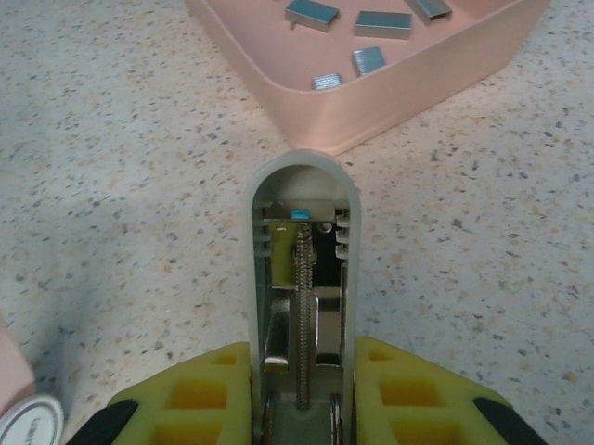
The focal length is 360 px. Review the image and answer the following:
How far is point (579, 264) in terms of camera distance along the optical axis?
0.123 metres

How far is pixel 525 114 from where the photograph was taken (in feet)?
0.507

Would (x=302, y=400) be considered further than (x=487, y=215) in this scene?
No

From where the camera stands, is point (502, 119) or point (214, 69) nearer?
point (502, 119)

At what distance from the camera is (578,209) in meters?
0.133

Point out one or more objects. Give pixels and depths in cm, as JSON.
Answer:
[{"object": "pink tray", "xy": [306, 103], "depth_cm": 11.8}, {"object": "white stapler cover", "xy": [303, 159], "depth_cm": 6.9}]

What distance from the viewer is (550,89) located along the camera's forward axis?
15.9 centimetres

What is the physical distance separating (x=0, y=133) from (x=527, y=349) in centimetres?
25.1

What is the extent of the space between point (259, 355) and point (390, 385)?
1.05 inches

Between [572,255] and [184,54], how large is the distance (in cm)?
20.2

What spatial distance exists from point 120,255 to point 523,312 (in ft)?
0.487

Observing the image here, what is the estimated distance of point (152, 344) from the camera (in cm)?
12.7

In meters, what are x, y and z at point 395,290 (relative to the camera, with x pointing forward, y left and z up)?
(0.126, -0.034, -0.022)

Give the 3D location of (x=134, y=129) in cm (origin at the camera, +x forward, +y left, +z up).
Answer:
(17.5, 8.0, 4.7)

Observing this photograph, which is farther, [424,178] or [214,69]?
[214,69]

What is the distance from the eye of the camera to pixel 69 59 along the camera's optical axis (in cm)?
20.6

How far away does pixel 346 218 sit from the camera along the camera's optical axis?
0.073m

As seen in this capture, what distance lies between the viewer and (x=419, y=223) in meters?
0.137
